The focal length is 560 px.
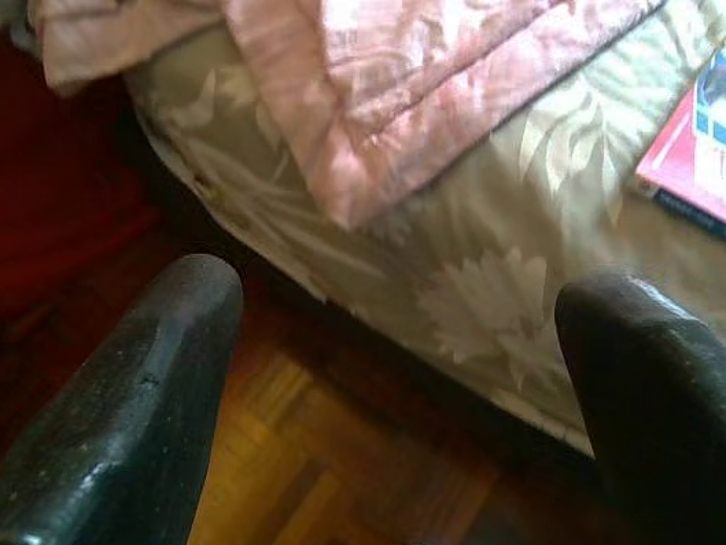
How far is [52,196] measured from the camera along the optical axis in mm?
733

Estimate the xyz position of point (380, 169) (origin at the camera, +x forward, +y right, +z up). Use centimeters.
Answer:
(34.0, 1.1, 6.3)

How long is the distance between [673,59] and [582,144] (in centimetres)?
9.9

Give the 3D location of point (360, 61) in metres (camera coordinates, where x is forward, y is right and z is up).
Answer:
(0.348, -0.002, 0.135)

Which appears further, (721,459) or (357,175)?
(357,175)

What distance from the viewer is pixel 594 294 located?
0.091 meters

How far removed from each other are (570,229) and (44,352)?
2.492 feet

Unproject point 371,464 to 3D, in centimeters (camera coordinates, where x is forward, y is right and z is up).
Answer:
(65.1, 0.9, -22.7)

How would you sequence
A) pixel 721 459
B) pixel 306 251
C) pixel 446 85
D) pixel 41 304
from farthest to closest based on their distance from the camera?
pixel 41 304
pixel 306 251
pixel 446 85
pixel 721 459

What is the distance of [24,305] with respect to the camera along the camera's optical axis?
791 mm

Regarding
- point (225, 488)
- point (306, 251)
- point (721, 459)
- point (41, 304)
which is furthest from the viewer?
point (41, 304)

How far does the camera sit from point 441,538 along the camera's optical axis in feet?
2.010

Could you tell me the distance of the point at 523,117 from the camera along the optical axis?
1.129ft

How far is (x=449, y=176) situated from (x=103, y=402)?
12.18 inches

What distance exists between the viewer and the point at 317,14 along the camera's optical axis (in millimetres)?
354

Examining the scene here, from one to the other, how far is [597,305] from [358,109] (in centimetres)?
28.2

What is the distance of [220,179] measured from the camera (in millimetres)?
472

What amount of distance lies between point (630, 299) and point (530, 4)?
337 mm

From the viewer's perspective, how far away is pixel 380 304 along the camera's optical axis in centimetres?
47.1

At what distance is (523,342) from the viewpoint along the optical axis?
0.392 meters

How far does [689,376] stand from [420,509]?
61.7 cm

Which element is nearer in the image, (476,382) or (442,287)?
(442,287)
